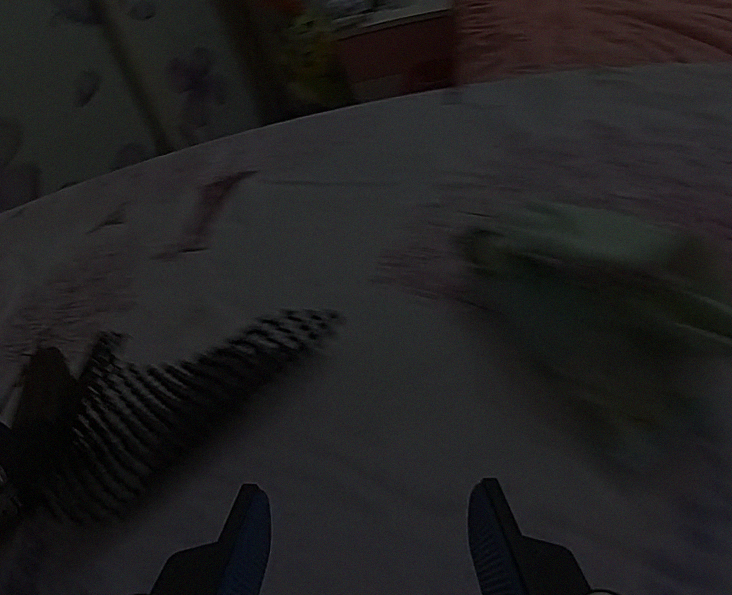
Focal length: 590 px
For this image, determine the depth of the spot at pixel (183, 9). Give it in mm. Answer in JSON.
{"estimate_mm": 1733}

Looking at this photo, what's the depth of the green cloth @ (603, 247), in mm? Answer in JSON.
{"estimate_mm": 176}

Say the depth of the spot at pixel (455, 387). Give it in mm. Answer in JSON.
{"estimate_mm": 196}

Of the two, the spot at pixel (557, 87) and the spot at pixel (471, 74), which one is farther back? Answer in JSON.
{"estimate": "spot at pixel (471, 74)"}

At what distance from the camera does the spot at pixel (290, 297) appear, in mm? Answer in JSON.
{"estimate_mm": 261}

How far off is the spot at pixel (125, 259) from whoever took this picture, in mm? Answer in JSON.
{"estimate_mm": 345}

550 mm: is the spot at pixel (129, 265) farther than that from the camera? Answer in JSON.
{"estimate": false}

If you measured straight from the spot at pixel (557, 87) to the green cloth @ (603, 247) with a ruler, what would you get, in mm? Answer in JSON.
{"estimate_mm": 231}

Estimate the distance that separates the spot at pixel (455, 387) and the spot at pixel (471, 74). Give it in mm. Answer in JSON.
{"estimate_mm": 1179}

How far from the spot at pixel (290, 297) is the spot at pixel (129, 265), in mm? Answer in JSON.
{"estimate_mm": 134}

